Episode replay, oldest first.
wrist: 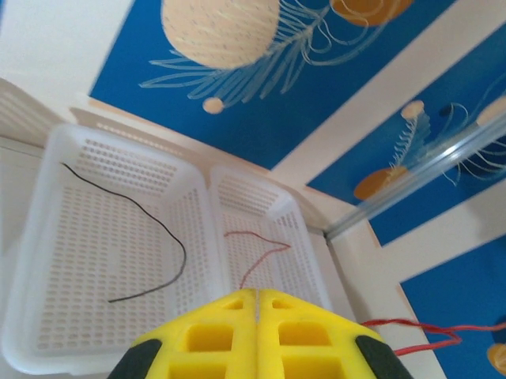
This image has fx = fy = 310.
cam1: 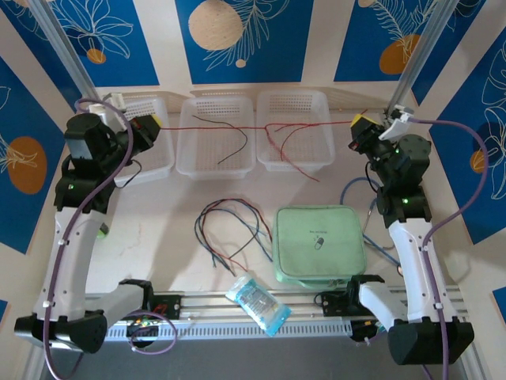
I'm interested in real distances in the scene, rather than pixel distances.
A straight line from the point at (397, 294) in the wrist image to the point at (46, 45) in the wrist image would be 37.2 inches long.
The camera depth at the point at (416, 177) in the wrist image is 34.6 inches.
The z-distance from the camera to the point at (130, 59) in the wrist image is 18.6 inches.
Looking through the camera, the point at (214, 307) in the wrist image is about 3.1 inches away.
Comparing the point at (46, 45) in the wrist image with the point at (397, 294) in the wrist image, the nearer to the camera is the point at (46, 45) in the wrist image.
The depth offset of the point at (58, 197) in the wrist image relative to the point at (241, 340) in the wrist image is 17.0 inches.
